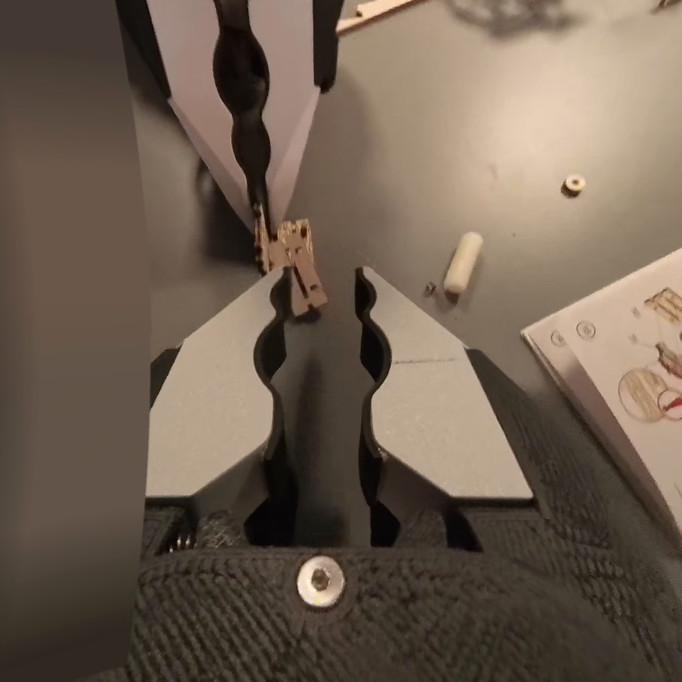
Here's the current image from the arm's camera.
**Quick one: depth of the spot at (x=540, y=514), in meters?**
0.065 meters.

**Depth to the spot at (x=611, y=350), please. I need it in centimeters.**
Estimated at 14.7 centimeters.

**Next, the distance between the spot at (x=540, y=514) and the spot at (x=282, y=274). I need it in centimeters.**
Looks like 9.1 centimeters.

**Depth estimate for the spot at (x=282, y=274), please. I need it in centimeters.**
Somewhere near 12.5 centimeters.

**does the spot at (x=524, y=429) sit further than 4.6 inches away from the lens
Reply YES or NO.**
NO

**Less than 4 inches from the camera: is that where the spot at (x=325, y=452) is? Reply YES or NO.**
NO

